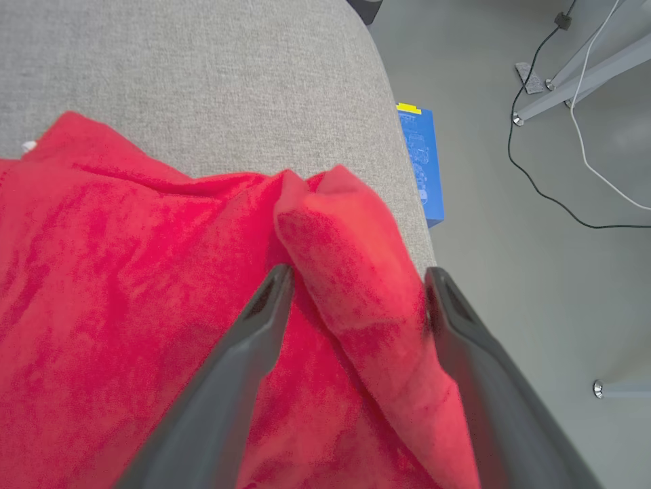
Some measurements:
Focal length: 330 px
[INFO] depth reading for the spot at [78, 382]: 131 mm
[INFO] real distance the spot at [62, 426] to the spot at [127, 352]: 33 mm
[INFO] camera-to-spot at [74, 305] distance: 137 mm
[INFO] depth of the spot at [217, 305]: 144 mm
